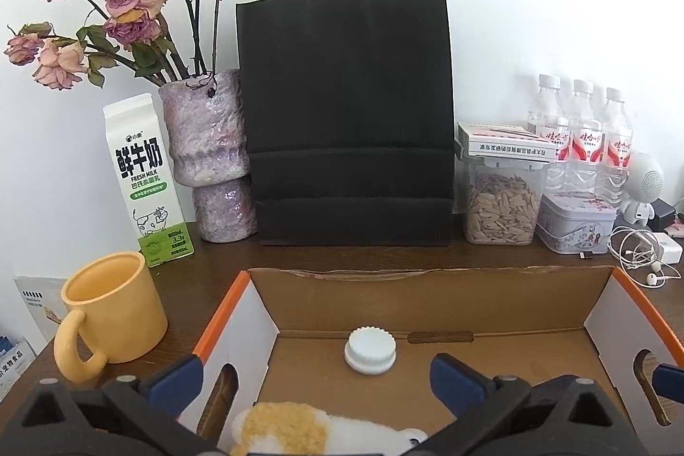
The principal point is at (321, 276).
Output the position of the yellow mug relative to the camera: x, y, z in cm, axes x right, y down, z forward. [-17.9, 3.5, 27.9]
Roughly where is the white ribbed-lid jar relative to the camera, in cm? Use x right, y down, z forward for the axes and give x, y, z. [4.2, 6.3, 27.1]
